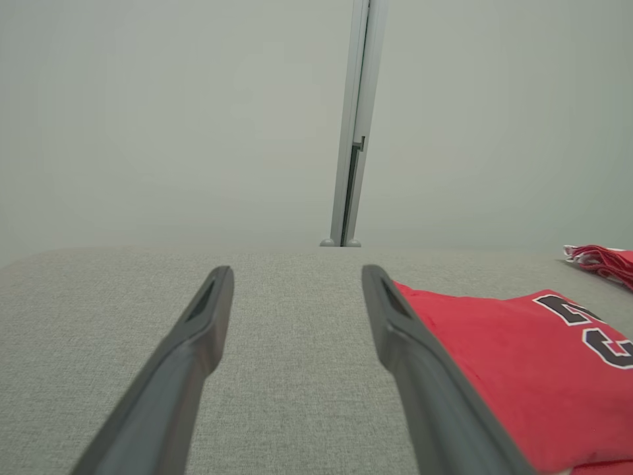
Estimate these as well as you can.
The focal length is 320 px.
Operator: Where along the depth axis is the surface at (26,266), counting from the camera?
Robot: Estimated at 41.5 centimetres.
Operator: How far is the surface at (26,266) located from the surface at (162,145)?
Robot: roughly 41.4 centimetres
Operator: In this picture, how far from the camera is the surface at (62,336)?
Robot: Its depth is about 28.0 centimetres.
